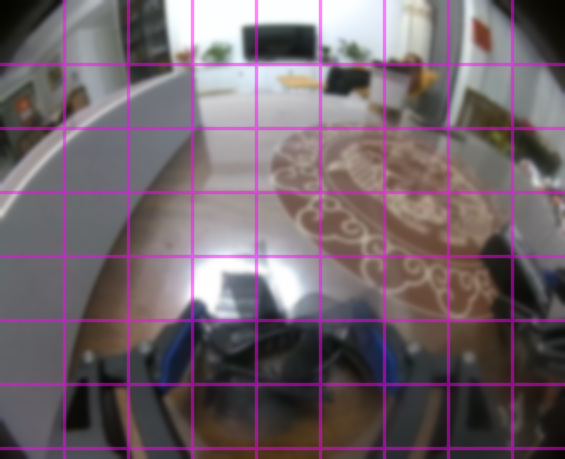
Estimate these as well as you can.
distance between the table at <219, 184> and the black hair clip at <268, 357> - 6.3 in
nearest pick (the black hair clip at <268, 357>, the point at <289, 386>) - The point at <289, 386>
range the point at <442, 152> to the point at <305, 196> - 11.8 in
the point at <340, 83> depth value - 54.8 in
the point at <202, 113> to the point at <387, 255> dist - 15.9 in
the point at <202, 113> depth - 13.9 in
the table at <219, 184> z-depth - 7.9 in
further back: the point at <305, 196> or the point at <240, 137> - The point at <240, 137>
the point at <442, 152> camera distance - 10.6 in
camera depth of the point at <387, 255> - 5.8 in
